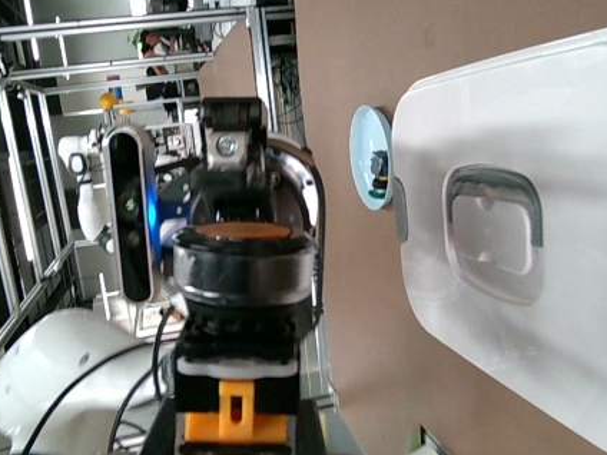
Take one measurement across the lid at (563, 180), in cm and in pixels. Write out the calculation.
True size ≈ 22.9 cm
Edge pixels: (563, 40), (563, 422)
Size in pixels = 422 - 40 = 382 px
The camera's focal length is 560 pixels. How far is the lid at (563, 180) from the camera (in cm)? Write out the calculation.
Distance from the camera = focal length · true size / size in pixels = 560 · 22.9 / 382 = 33.6 cm
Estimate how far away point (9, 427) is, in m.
0.620
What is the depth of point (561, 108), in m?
0.313
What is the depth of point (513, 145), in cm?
36.1
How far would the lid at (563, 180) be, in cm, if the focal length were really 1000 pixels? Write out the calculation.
Distance from the camera = focal length · true size / size in pixels = 1000 · 22.9 / 382 = 59.9 cm
